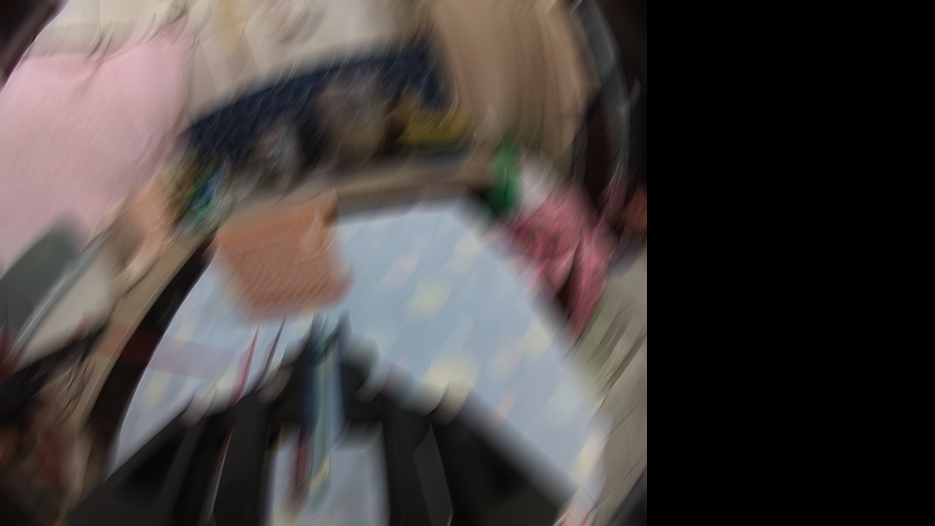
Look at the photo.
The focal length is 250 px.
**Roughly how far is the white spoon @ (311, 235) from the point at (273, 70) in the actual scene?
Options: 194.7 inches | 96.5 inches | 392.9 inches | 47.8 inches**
47.8 inches

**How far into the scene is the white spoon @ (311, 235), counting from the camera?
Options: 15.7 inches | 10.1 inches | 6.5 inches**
15.7 inches

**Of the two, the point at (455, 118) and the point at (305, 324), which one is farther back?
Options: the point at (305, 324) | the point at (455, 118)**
the point at (455, 118)

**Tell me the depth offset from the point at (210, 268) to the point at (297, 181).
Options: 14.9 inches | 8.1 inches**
14.9 inches

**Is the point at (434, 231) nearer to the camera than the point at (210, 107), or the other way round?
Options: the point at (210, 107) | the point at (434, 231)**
the point at (434, 231)

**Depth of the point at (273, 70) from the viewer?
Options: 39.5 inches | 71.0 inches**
39.5 inches

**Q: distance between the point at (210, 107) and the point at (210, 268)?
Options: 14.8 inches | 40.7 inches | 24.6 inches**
40.7 inches

